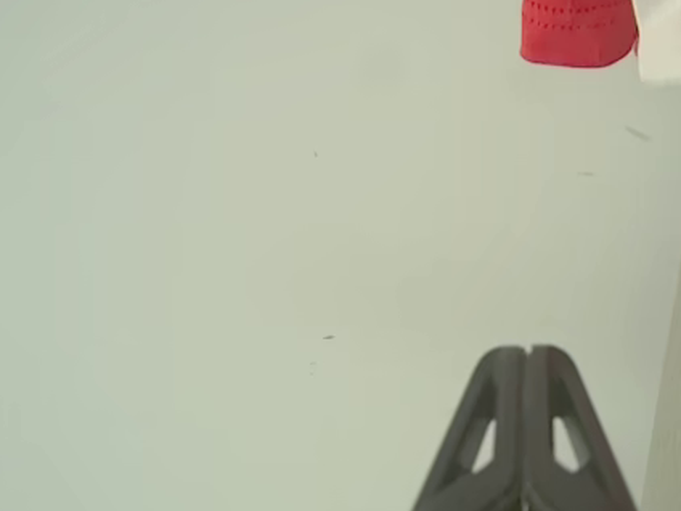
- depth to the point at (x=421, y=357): 25.2 in
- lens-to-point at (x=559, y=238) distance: 22.9 in
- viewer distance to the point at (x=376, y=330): 25.1 in
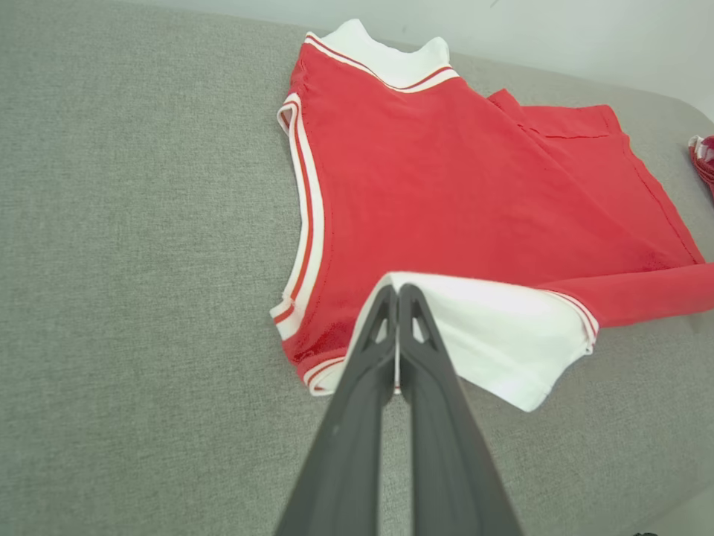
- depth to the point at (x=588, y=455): 9.0 in
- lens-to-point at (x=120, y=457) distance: 6.8 in
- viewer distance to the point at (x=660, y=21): 20.9 in
